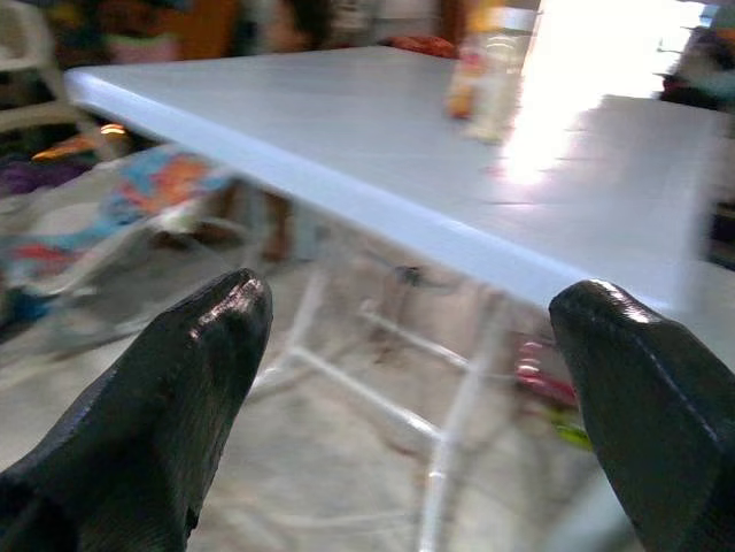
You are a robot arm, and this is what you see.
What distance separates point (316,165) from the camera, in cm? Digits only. 44.1
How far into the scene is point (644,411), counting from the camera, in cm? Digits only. 7.0
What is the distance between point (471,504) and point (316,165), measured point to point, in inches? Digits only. 30.7
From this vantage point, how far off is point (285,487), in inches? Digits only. 35.8
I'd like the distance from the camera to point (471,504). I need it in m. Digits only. 0.917
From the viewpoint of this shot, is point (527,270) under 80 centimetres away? Yep.
